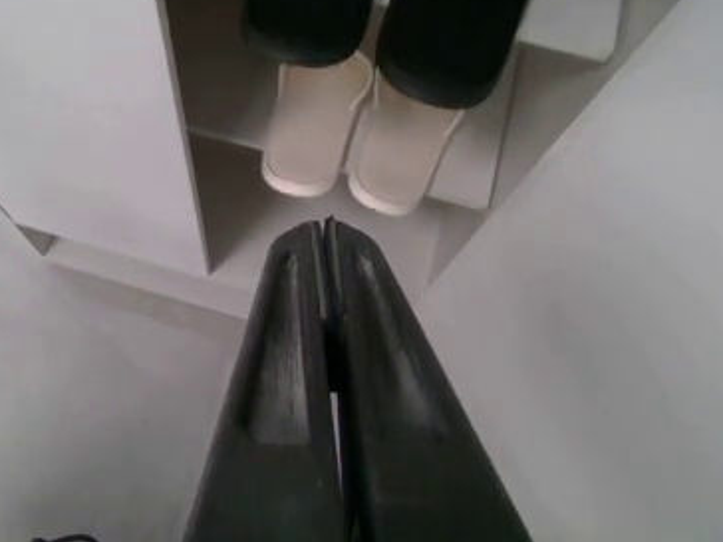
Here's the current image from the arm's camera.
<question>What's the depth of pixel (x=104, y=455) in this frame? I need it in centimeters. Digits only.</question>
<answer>82.6</answer>
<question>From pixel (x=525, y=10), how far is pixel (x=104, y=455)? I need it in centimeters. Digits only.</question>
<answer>73.2</answer>
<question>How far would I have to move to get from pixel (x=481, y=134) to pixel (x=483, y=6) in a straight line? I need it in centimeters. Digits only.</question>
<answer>21.7</answer>
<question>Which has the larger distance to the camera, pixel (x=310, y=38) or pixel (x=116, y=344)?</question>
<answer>pixel (x=116, y=344)</answer>
